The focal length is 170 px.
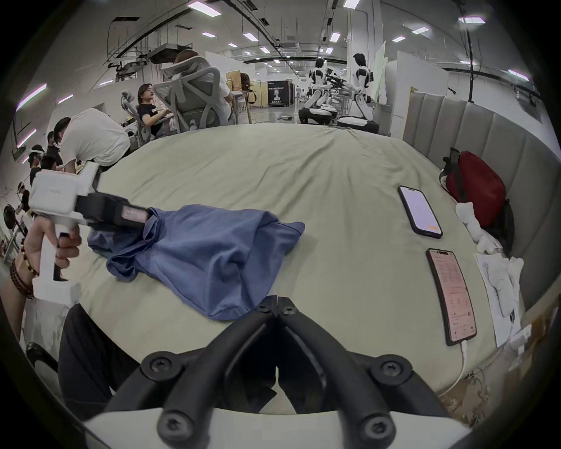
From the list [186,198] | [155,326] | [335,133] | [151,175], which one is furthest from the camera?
[335,133]

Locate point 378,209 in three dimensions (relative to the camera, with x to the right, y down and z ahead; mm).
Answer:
(187, -29, 283)

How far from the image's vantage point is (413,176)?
39.4 cm

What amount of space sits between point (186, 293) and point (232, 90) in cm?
209.3

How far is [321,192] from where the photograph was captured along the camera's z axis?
1.060ft

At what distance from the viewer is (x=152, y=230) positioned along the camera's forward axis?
0.21 meters

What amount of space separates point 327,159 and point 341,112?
3661mm

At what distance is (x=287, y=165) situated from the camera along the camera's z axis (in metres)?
0.42

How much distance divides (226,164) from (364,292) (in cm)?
44.9

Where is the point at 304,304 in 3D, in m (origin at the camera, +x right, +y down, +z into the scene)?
(0.027, 0.088, 0.170)

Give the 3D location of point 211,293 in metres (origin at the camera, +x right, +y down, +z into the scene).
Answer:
(-0.073, 0.074, 0.159)

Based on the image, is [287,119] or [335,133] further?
[287,119]

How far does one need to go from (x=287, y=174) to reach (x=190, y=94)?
40.61 inches

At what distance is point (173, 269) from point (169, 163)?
0.51m

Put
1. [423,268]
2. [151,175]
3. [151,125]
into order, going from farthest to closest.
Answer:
[151,125] > [151,175] > [423,268]

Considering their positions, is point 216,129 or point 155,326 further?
point 216,129

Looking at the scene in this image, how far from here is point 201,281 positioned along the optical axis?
173mm

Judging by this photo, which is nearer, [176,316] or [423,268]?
[176,316]

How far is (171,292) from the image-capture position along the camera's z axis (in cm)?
17.3

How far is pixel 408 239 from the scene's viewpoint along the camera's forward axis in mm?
229

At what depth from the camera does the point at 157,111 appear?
115.2 centimetres

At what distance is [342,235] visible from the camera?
24.0 cm

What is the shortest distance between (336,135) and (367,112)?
91.13 inches
